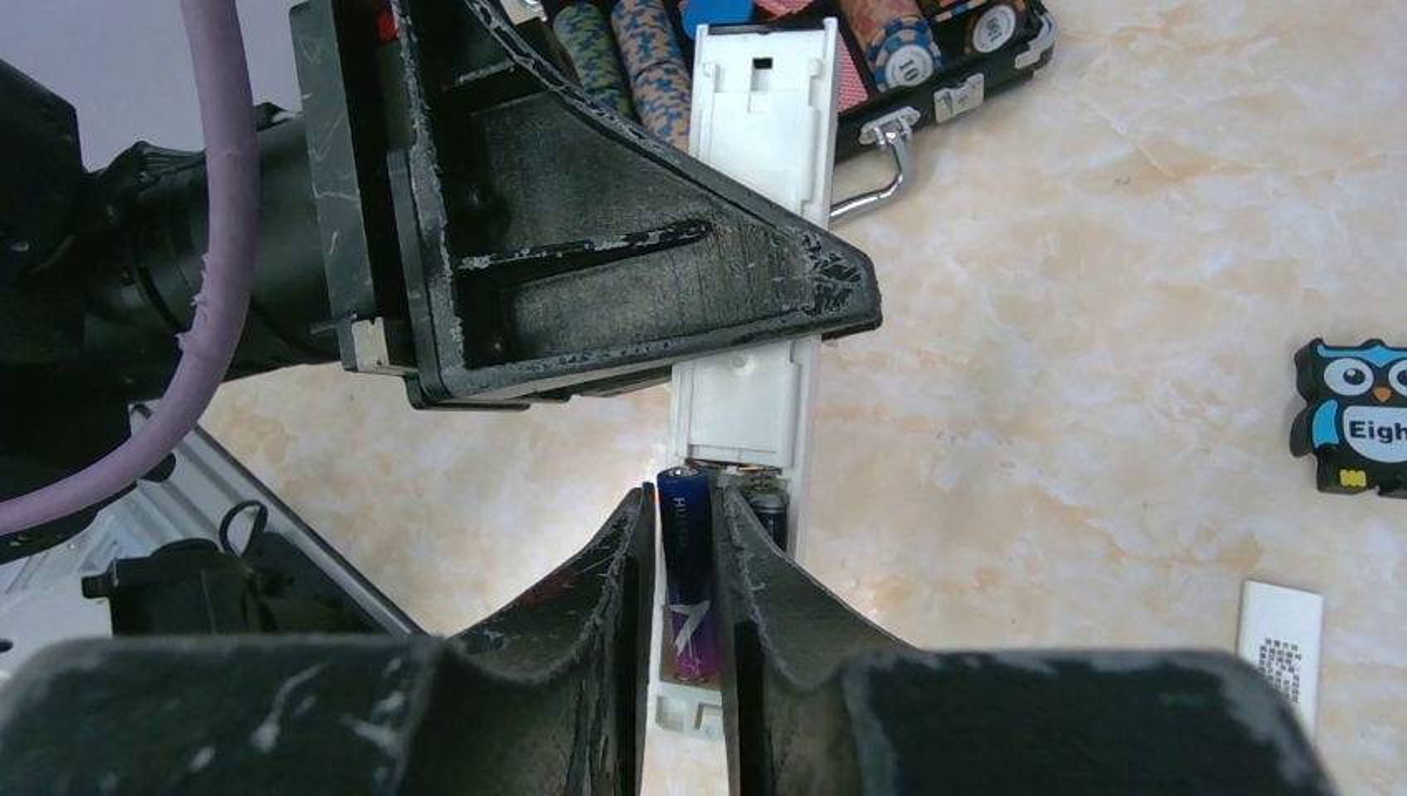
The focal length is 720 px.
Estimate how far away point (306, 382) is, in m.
0.554
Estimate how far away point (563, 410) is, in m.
0.470
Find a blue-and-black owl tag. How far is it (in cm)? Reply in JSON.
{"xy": [1351, 423], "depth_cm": 31.5}
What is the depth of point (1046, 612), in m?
0.349
